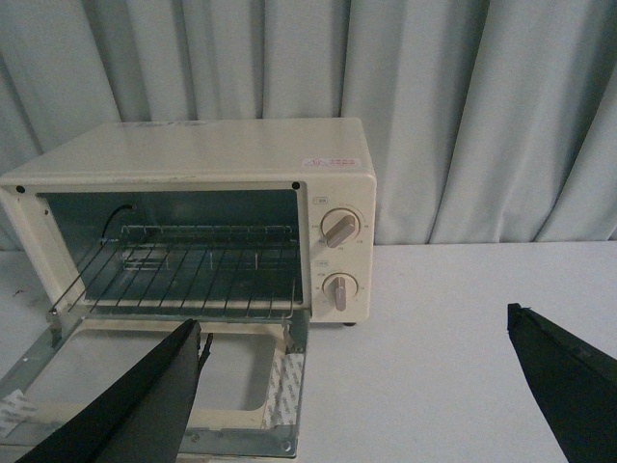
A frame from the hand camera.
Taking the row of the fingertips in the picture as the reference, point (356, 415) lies below it.
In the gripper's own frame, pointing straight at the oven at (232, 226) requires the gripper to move down.
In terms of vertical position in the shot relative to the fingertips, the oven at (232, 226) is further up.
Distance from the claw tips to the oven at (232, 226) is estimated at 431 millimeters.
